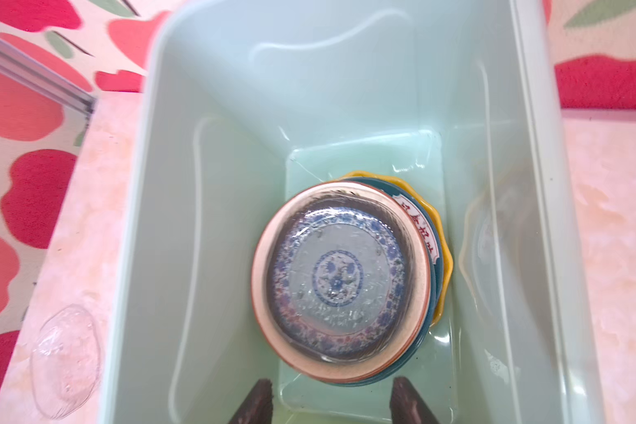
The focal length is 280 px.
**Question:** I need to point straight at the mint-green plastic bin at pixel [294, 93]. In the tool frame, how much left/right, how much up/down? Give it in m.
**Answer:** 0.033 m to the left; 0.082 m up

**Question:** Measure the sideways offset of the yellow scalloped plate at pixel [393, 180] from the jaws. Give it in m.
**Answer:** 0.074 m to the right

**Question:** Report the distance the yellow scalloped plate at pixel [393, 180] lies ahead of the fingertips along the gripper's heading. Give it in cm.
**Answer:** Approx. 24.1 cm

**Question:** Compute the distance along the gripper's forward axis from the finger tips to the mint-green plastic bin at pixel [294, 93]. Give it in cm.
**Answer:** Approx. 24.9 cm

